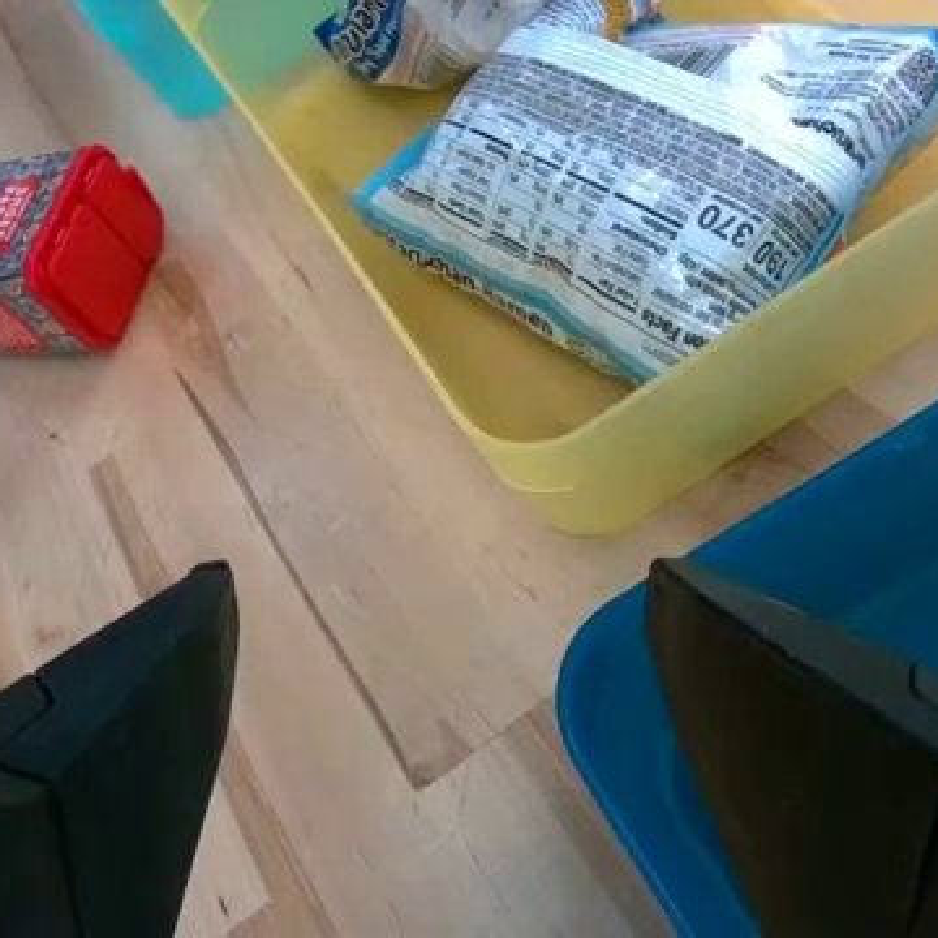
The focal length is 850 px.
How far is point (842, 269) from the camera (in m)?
0.16
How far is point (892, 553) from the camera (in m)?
0.17
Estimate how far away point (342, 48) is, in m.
0.31
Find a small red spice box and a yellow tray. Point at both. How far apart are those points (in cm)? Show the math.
Small red spice box: pixel (16, 272), depth ~ 28.1 cm
Yellow tray: pixel (597, 446), depth ~ 16.3 cm
Difference in the image plane ~ 17.3 cm
Depth difference = 28.1 - 16.3 = 11.8 cm
Straight-line distance = sqrt(difference in the image plane**2 + depth difference**2) = sqrt(17.3**2 + 11.8**2) = 20.9 cm
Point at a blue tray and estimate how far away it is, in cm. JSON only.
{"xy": [934, 545], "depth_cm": 17.8}
